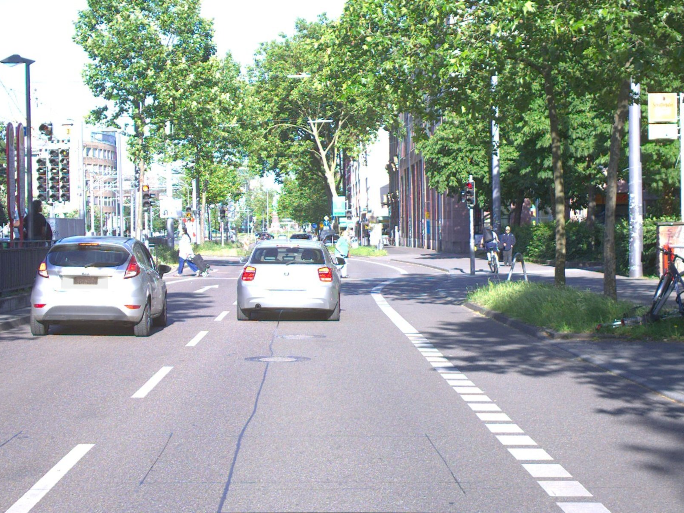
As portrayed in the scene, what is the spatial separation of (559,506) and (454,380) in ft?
23.9

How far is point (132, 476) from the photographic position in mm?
9383

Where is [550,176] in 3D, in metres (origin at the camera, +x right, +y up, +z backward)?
(8.48, 3.24, -59.77)

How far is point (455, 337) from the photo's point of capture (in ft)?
72.5

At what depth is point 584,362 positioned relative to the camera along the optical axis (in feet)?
59.1

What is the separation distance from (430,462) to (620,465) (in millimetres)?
1287

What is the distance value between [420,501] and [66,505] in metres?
2.04

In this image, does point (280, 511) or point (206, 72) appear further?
point (206, 72)

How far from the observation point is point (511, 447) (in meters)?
10.8

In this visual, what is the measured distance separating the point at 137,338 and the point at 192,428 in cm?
962

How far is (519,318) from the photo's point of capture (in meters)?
25.0

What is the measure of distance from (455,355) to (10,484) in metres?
10.5

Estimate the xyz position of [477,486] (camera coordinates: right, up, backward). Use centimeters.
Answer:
(84, -141, -907)

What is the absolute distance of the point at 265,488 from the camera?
29.2 feet

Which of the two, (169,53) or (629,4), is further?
(169,53)

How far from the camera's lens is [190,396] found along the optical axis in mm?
13882

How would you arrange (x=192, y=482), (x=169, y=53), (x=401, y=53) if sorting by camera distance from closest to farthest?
(x=192, y=482)
(x=401, y=53)
(x=169, y=53)

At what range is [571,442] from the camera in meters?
11.0

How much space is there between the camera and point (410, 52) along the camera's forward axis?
29167 millimetres

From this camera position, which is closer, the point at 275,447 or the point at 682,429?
the point at 275,447

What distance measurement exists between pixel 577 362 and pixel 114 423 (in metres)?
7.80

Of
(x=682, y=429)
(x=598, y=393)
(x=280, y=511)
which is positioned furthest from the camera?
(x=598, y=393)

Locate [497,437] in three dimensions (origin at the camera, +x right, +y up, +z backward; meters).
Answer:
(1.20, -1.38, -11.32)
